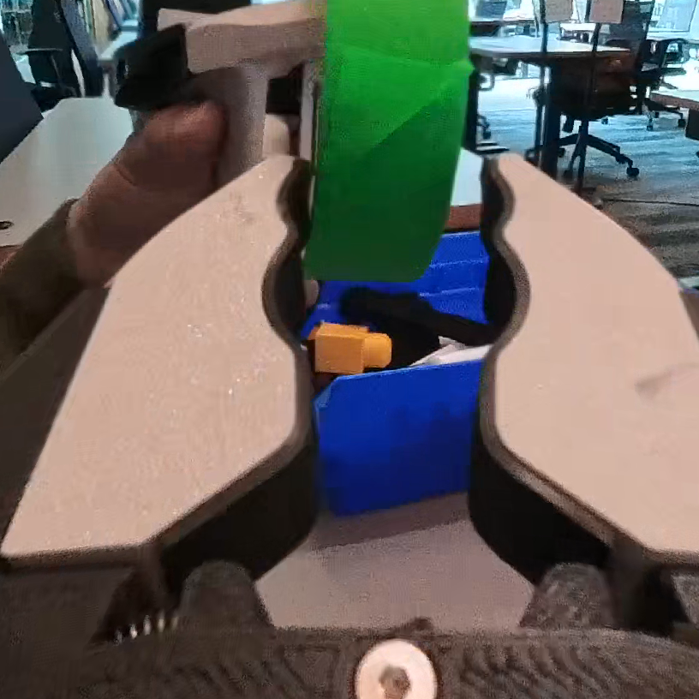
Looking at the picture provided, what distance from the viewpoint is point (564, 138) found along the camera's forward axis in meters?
3.951

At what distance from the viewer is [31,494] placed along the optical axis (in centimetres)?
7.4

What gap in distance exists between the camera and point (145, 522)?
71 mm

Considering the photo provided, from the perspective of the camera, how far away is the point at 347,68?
11.4cm

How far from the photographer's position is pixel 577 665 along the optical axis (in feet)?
0.185

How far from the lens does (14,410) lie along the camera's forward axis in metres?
0.082

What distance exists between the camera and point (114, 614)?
67 mm

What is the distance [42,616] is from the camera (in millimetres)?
66
